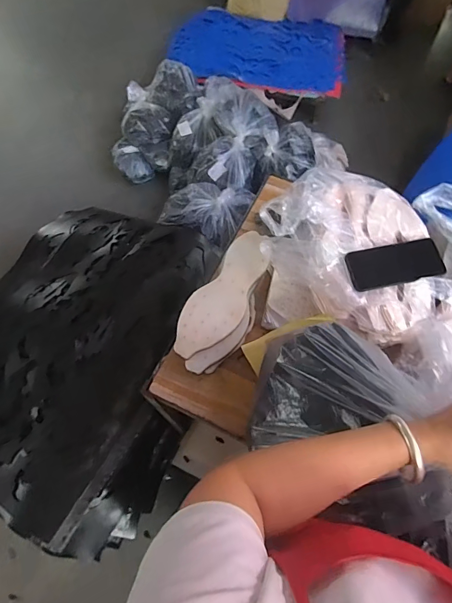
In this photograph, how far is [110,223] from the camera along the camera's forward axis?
1229 millimetres

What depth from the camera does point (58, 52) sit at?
211.6 centimetres

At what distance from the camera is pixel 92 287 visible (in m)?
1.092

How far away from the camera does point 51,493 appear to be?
0.870 metres

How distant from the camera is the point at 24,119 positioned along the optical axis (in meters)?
2.061

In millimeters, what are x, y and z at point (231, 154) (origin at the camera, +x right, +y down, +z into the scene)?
(21, -598, 1552)

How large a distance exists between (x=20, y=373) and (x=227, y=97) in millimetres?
1254

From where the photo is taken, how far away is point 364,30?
204.7 centimetres

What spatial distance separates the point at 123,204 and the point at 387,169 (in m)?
1.394

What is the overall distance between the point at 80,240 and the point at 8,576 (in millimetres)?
1017

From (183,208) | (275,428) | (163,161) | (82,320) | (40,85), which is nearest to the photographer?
(275,428)

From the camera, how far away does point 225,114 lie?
5.015 feet

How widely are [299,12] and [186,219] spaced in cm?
156.0

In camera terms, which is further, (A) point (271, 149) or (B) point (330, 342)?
(A) point (271, 149)

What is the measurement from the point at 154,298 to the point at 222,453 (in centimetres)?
47.3

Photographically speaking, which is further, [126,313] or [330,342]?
[126,313]

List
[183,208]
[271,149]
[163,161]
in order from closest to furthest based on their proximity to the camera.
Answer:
[183,208]
[271,149]
[163,161]

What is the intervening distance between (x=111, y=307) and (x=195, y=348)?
0.488 metres

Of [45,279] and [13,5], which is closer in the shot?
[45,279]

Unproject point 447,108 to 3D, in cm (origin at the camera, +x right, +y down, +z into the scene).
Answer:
(112.7, -98.0, 193.5)

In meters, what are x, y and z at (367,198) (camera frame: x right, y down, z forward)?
(0.269, -0.196, 0.725)

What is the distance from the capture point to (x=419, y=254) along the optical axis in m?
0.943

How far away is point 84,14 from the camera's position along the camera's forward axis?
2.148 metres
